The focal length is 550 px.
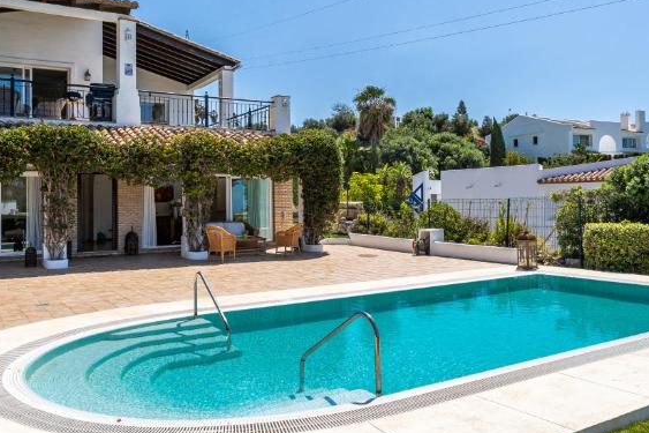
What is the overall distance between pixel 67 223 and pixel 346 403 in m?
11.8

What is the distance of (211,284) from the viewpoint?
482 inches

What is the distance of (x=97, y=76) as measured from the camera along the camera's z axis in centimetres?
1815

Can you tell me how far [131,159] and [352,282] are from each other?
720cm

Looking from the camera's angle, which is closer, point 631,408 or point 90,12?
point 631,408

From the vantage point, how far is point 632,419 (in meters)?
4.80

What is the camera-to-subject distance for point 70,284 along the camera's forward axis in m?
12.2

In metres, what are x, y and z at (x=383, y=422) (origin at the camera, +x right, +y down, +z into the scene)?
(0.50, 1.70, 4.83)

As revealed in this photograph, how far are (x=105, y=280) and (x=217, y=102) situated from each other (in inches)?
312

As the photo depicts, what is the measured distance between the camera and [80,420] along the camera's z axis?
4907mm

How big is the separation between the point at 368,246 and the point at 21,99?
500 inches

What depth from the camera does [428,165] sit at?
44.8 meters

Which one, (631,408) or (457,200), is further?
(457,200)

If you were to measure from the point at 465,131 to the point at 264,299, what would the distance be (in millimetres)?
53154

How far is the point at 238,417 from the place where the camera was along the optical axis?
5.62 m

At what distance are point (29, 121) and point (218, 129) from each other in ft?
18.0

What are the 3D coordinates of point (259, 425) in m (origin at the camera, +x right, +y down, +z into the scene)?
(-0.54, 1.73, 4.84)

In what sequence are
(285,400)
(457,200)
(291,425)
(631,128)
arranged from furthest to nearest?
1. (631,128)
2. (457,200)
3. (285,400)
4. (291,425)

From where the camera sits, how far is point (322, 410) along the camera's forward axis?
17.0 ft

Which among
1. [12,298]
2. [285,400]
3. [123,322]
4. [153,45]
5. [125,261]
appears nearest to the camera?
[285,400]

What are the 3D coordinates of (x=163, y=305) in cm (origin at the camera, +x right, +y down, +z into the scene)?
(-285, 153, 991)

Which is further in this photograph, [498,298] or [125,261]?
[125,261]

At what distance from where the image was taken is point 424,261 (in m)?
16.3
